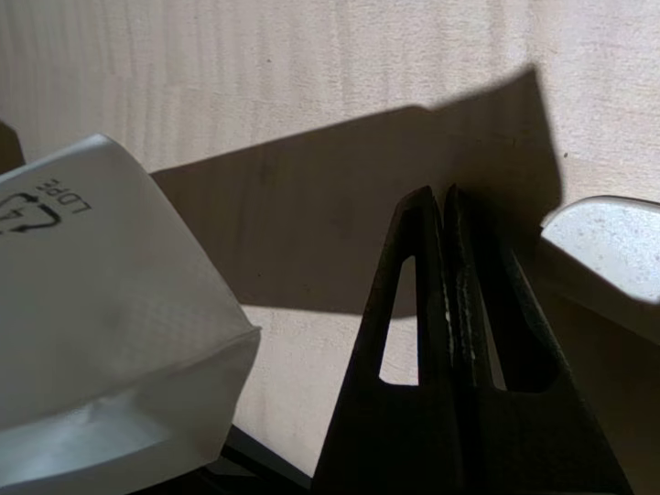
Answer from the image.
The depth of pixel (277,254) is 0.170 meters.
Straight-line distance, pixel (525,315) to pixel (394,118): 0.058 meters.
For pixel (394,118) versus pixel (654,226), the deeper object is pixel (394,118).
Looking through the camera, pixel (525,315) is about 0.090 meters away.
Looking through the camera, pixel (603,112) is about 0.097 meters away.
In camera coordinates, pixel (197,99) has a depth of 0.180 meters.
The camera sees pixel (262,199) at a depth of 0.169 meters.
The distance separating pixel (277,254) and pixel (262,199) is roughly 0.016 meters.
